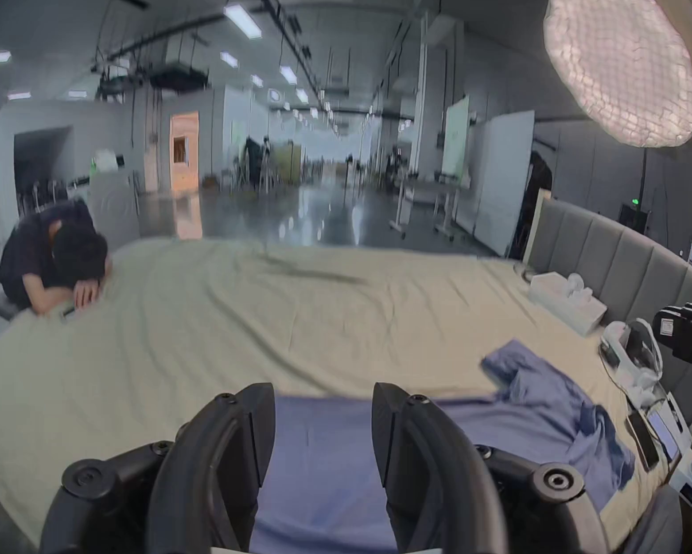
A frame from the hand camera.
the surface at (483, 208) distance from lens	3.22 meters
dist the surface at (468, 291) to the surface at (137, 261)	1.20 meters
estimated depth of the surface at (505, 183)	2.62 meters
